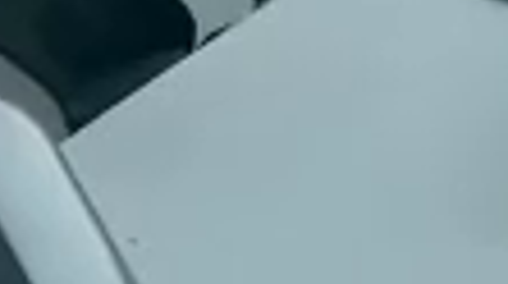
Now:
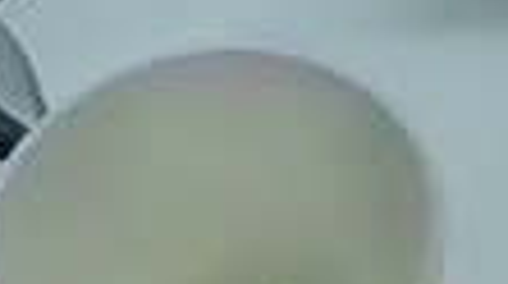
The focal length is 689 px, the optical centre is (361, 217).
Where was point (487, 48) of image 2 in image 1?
out of view
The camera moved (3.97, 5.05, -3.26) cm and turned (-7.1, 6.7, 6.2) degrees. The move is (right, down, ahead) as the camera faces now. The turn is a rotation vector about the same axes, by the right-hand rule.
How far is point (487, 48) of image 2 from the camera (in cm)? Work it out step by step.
Match in image 1: out of view, so can't triangulate
Depth by eye ≈ 26.2 cm
